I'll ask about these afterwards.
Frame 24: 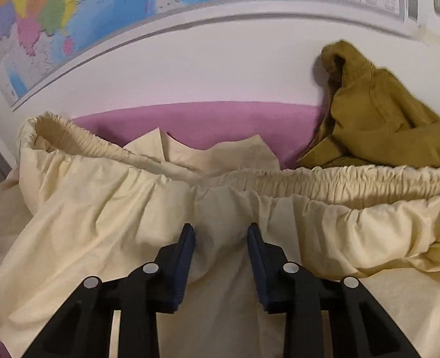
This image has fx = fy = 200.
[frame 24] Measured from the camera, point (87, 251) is 10.7 centimetres away.
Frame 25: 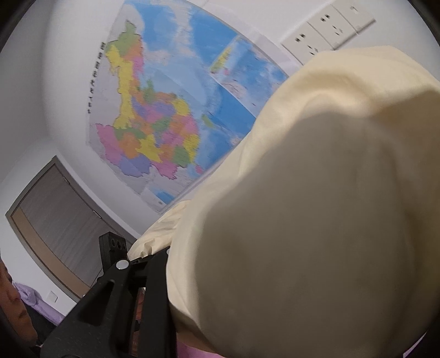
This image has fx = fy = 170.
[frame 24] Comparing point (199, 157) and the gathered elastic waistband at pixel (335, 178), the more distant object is point (199, 157).
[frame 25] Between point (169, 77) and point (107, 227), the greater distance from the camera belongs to point (107, 227).
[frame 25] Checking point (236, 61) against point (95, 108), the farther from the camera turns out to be point (95, 108).
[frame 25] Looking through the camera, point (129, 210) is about 114.3 centimetres away.
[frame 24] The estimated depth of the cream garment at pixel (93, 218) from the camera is 11.8 centimetres.
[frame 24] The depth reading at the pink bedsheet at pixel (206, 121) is 24.2 centimetres.
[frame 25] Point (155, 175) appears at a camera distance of 71.2 centimetres.
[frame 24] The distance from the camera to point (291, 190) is 13.8 centimetres.
